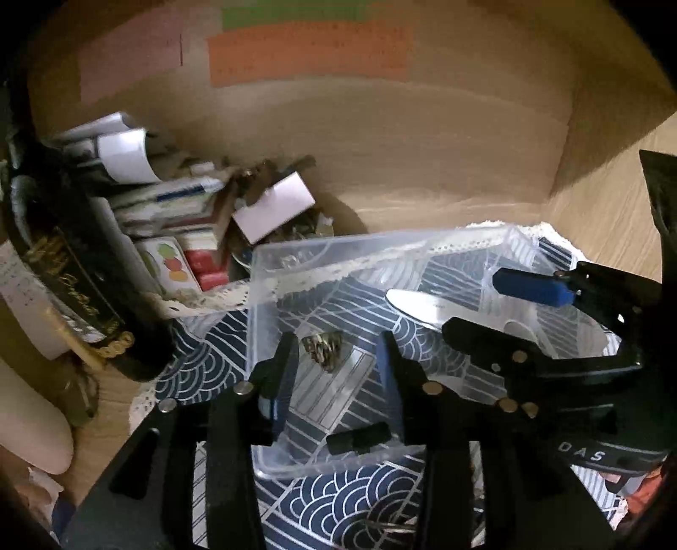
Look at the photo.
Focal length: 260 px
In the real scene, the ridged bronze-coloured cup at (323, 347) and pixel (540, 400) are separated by 150 millimeters, point to point.
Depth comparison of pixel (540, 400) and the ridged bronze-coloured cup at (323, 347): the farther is the ridged bronze-coloured cup at (323, 347).
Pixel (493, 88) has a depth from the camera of 223 millimeters.
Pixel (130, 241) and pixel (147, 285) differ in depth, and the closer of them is pixel (130, 241).
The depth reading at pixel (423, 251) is 280 millimeters.
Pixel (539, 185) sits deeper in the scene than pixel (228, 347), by 132 millimeters.
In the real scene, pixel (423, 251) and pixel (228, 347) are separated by 222 millimeters, point to point.
